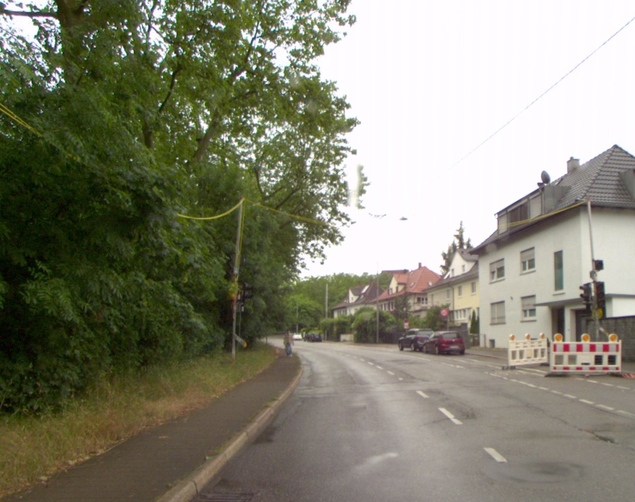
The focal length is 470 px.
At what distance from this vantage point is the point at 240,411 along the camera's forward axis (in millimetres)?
9052

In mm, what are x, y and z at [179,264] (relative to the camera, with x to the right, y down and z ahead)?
(-2041, 246, 7541)

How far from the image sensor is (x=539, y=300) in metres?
26.2

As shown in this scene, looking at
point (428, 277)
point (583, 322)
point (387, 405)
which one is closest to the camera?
point (387, 405)

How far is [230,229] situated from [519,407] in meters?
12.1

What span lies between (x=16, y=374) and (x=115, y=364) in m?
2.96

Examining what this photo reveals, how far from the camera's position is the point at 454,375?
1509 cm

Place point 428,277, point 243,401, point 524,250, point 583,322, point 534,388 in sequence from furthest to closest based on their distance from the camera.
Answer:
point 428,277 → point 524,250 → point 583,322 → point 534,388 → point 243,401

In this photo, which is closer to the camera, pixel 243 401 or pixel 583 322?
pixel 243 401

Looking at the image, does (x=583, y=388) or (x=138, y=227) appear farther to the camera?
(x=583, y=388)

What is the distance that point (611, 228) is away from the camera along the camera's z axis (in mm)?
22949

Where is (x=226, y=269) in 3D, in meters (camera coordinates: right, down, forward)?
(-2.94, 0.70, 16.28)

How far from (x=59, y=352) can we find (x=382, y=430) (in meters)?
4.94

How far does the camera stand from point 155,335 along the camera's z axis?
10961 millimetres

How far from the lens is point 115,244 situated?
6.59 metres

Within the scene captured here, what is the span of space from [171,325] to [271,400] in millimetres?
3174

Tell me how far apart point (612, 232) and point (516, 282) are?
7.32 m

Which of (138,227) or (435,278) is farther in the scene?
(435,278)

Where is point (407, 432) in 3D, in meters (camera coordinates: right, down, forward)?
(1.48, 2.94, 7.13)

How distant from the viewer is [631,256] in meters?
22.7

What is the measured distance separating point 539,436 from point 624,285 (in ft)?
66.5

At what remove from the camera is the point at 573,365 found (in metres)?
16.0

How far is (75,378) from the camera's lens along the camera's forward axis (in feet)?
27.5
